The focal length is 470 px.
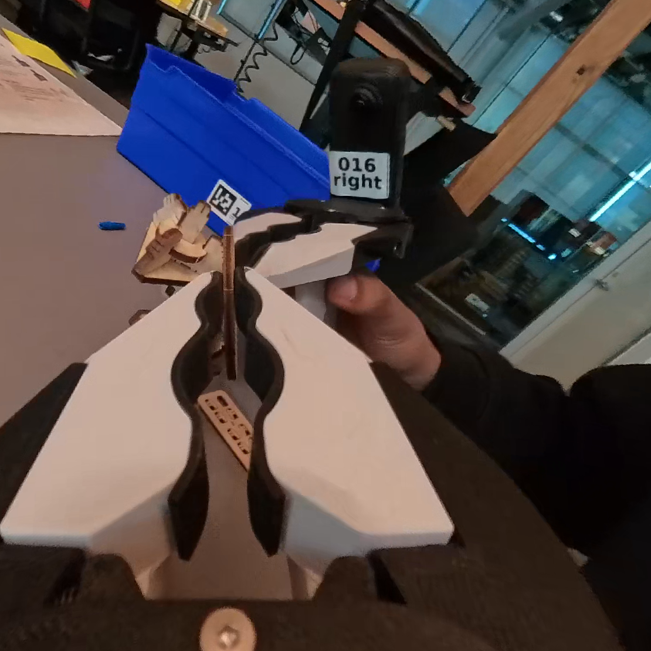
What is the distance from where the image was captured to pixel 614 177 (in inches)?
209.96

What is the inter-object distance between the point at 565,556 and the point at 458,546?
0.013 meters

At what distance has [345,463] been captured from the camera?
77 millimetres

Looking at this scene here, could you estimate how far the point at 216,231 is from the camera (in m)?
0.450

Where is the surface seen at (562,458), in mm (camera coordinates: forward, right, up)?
(393, 165, -98)

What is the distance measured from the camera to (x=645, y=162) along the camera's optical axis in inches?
207.05

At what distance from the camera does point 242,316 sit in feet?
0.405

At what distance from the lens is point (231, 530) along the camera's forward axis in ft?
0.676

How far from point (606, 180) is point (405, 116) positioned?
19.250ft

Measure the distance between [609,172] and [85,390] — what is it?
614.5cm

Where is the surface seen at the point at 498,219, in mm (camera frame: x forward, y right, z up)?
(5325, 1670, 1104)

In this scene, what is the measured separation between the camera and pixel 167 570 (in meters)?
0.171

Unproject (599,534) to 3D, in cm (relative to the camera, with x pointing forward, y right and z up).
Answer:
(38.6, 18.5, -14.8)

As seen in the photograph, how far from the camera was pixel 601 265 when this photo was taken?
149.30 inches

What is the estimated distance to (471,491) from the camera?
3.00 inches
